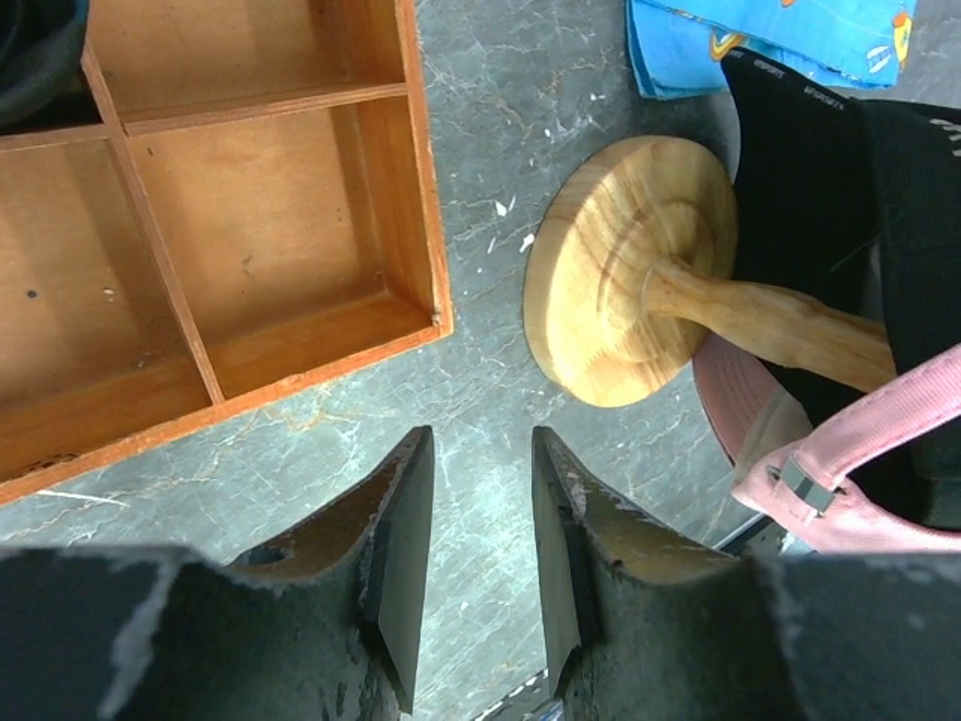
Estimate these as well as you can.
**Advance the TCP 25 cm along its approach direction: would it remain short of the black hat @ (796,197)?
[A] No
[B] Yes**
A

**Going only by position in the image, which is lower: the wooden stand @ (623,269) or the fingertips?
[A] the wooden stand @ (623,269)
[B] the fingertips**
B

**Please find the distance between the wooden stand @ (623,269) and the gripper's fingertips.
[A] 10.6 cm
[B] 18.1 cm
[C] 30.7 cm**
B

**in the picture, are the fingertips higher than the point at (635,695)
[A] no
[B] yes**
B

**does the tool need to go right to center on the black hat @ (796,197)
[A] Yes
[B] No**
A

